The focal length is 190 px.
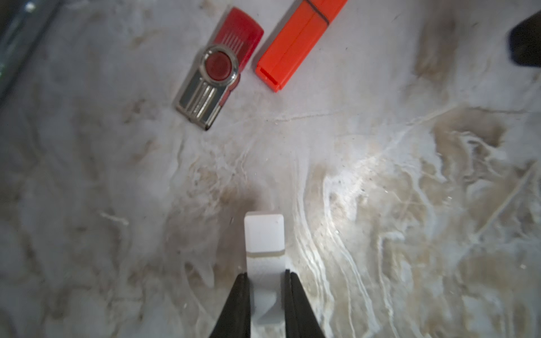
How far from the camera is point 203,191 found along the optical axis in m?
0.106

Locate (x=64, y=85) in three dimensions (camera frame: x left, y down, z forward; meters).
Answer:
(0.102, -0.042, 0.095)

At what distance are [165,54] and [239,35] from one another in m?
0.040

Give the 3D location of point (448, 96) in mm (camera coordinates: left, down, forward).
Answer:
(-103, -42, 108)

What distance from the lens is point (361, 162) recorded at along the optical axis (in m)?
0.109

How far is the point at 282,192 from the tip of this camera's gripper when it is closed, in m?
0.044

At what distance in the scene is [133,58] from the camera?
0.095 metres

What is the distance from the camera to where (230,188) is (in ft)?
0.349

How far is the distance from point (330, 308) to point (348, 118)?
0.358ft

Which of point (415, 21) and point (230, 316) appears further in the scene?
point (415, 21)

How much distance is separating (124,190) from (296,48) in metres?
0.113

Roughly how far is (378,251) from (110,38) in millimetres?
183

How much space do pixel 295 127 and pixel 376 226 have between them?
7.4cm

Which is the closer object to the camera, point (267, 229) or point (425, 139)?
point (267, 229)

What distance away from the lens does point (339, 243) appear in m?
0.115

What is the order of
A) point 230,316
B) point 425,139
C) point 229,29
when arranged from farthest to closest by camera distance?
point 425,139, point 229,29, point 230,316

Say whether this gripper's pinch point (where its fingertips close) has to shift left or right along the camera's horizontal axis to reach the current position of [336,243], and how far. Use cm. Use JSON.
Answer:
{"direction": "right", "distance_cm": 4.1}

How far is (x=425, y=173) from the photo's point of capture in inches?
4.45

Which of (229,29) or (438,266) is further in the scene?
(438,266)

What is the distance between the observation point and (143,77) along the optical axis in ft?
0.317

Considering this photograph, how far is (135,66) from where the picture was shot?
0.096 meters

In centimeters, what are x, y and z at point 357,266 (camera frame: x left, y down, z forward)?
(-5.6, 5.3, 11.7)

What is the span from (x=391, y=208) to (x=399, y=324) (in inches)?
2.96

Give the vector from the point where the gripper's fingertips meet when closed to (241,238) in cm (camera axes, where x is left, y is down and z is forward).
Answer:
(1.5, -1.6, 1.5)

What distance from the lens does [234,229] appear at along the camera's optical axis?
10.9cm

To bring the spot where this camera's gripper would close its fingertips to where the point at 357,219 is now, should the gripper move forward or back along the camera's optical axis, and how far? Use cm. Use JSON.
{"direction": "forward", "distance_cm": 1.8}

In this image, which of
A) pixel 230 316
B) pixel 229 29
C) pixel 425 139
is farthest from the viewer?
pixel 425 139
